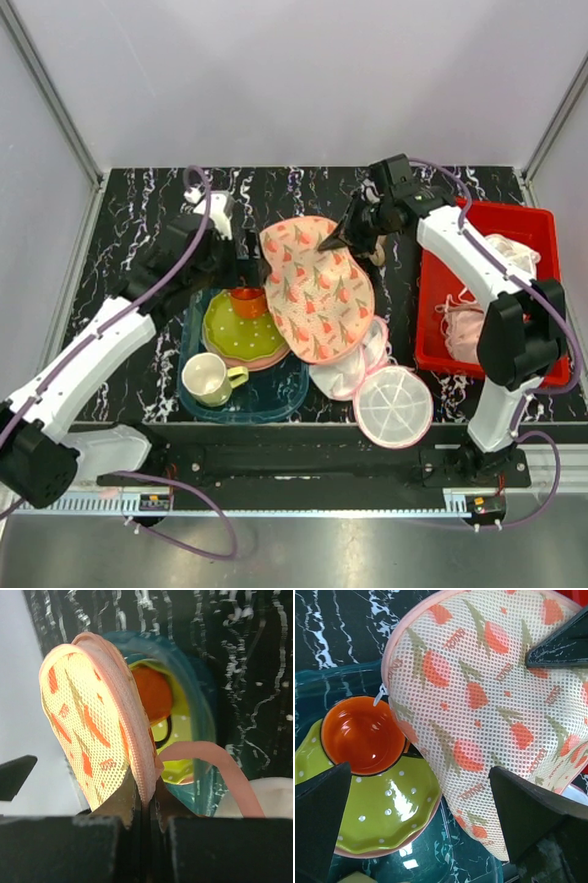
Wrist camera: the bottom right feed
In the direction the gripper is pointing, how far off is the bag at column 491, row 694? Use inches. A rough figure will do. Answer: Around 3 in.
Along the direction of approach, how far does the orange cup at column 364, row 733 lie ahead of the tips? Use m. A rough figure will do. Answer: Around 0.13 m.
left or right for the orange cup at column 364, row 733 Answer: Left.
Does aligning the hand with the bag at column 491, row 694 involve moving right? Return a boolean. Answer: True
